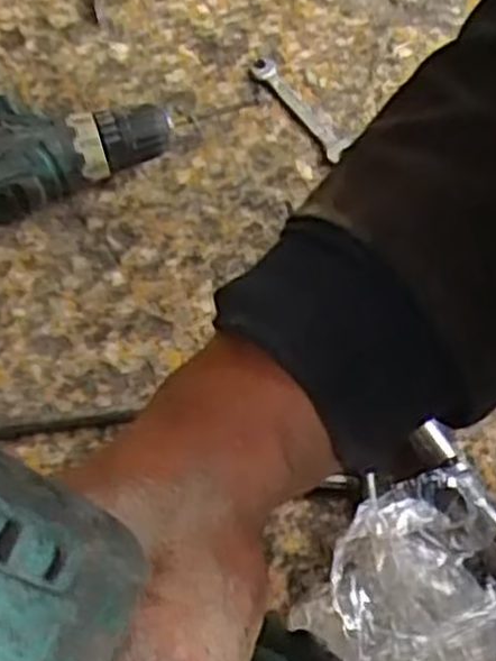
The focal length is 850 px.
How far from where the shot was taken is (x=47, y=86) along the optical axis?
2.197 ft

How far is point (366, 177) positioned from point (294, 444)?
0.083m

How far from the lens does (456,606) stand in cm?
44.6

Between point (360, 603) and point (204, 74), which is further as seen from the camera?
point (204, 74)

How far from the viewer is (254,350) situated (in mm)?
220

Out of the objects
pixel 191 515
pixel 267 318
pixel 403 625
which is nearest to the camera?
pixel 191 515

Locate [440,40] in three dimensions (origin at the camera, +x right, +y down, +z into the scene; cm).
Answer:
(15.9, -23.7, 71.8)

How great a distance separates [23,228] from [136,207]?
0.079 meters

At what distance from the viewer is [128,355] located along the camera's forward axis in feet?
1.805

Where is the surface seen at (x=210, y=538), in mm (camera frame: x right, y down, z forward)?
(-8, 46, 187)

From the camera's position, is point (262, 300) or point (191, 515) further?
point (262, 300)

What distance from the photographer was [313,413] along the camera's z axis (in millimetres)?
218

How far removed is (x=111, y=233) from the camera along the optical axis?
0.601m

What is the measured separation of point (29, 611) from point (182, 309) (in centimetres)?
44.9

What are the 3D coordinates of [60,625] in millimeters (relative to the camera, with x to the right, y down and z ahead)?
(-28, 44, 125)

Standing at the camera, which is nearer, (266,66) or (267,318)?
(267,318)

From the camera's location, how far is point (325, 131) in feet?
2.145

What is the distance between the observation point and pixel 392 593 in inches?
17.60

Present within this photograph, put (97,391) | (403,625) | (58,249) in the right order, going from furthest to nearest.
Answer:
(58,249)
(97,391)
(403,625)

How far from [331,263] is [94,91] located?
1.593 ft

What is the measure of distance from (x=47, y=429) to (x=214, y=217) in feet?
0.638

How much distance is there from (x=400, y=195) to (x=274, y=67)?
0.478 metres

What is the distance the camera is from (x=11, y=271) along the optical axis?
58.2 cm
